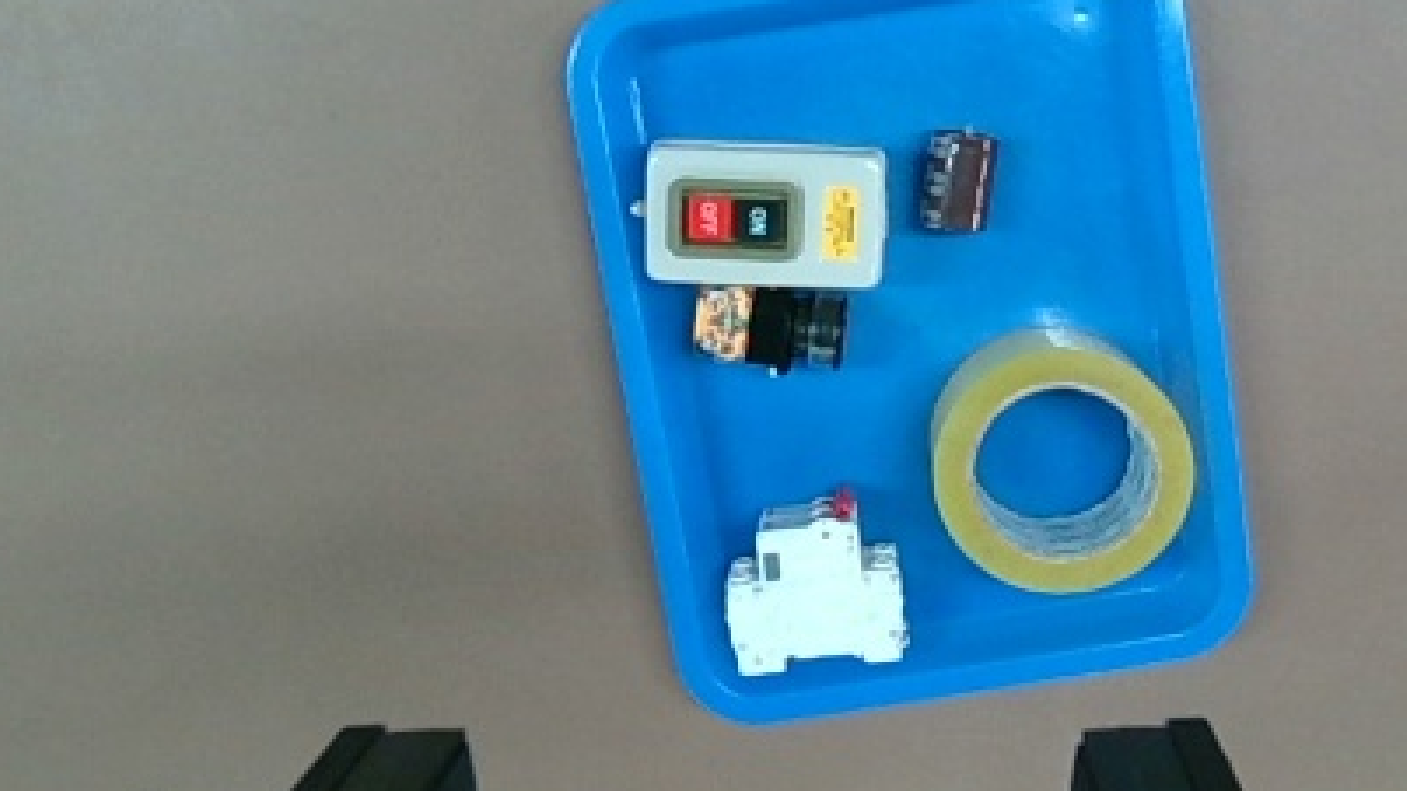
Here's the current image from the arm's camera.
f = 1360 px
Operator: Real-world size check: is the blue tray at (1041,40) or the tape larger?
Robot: The blue tray.
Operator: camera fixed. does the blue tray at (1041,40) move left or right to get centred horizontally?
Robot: Left.
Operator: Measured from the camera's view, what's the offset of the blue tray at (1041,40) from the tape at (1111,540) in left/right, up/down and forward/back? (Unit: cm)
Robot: 3 centimetres to the left / 22 centimetres up / 0 centimetres forward.
